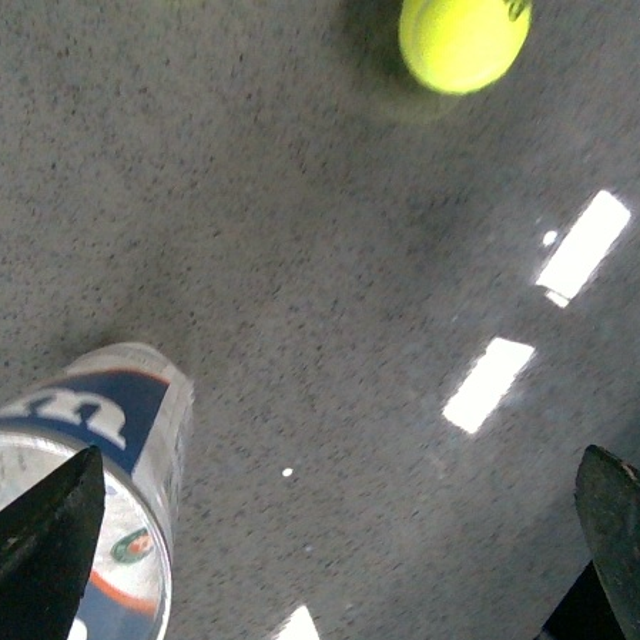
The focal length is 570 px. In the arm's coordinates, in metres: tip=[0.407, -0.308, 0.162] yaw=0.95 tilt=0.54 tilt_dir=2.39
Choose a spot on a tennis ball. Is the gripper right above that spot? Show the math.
Tennis ball: pixel (458, 43)
Spot straight below the gripper: (261, 390)
Error right in the image ≈ 0.085 m
Error up in the image ≈ 0.173 m
Image right, in the arm's axes = (cos(yaw), sin(yaw)) = (cos(0.95), sin(0.95)) = (0.582, 0.813)
Image up, in the arm's axes = (-sin(yaw), cos(yaw)) = (-0.813, 0.582)
Move = error right × image right + error up × image up = 0.085 × (0.582, 0.813) + 0.173 × (-0.813, 0.582) = (-0.091, 0.170) m
New position = tip + move = (0.407, -0.308) + (-0.091, 0.170) = (0.316, -0.138) m
Length of the move = √((-0.091)² + 0.170²) = 0.193 m
Lined up (within 0.02 m)? 0.193 ≥ 0.02, so no
